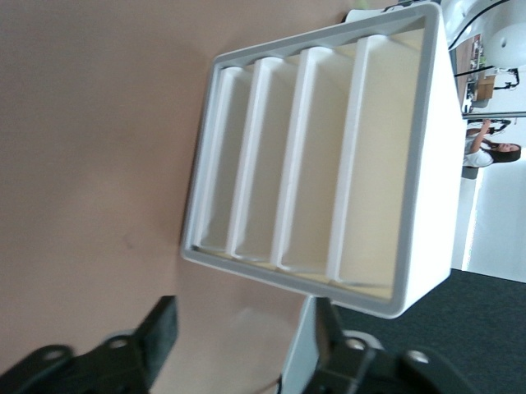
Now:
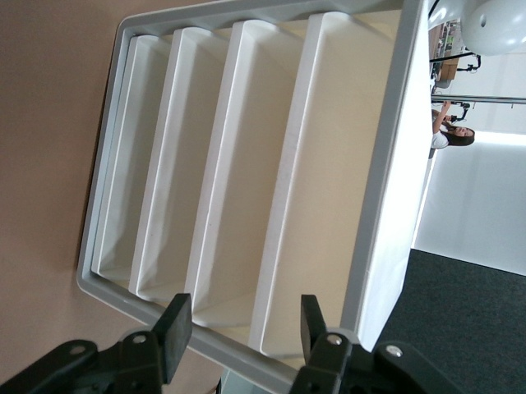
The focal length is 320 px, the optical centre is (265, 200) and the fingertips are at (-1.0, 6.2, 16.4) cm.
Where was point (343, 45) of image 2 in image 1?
[385, 61]
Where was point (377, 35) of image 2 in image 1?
[411, 49]
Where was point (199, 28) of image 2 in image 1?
[273, 57]
